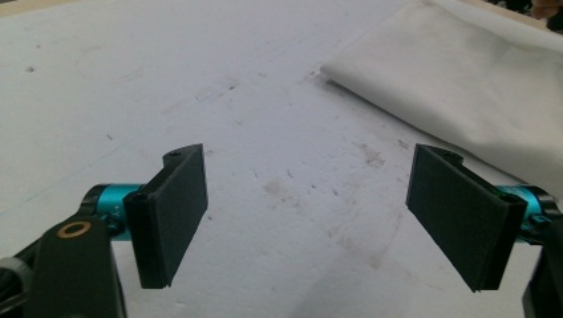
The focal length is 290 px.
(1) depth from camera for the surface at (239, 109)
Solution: 21.6 centimetres.
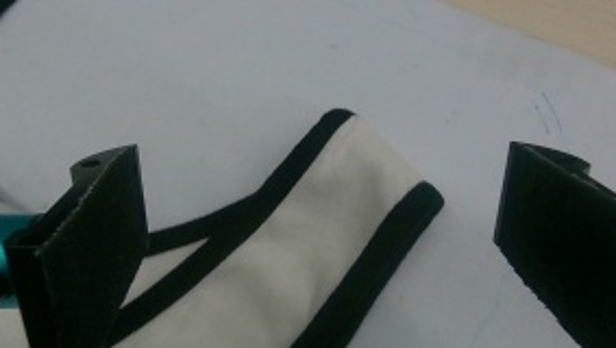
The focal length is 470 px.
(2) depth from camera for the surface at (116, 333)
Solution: 14.6 centimetres.
